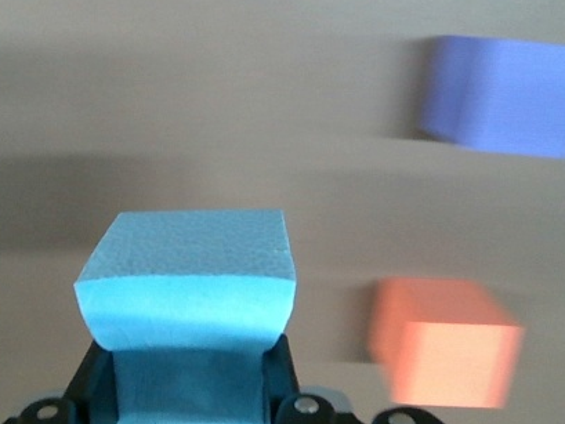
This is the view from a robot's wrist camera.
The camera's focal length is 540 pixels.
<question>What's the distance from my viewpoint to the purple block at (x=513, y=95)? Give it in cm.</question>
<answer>28.8 centimeters.</answer>
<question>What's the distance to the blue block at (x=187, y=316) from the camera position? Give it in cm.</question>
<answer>14.8 centimeters.</answer>
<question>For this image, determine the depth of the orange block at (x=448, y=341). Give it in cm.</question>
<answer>34.3 centimeters.</answer>
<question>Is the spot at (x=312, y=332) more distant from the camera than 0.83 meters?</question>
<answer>No.</answer>
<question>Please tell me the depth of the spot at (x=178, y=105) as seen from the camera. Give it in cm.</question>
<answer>32.3 centimeters.</answer>
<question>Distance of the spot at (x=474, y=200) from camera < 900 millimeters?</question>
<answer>Yes.</answer>
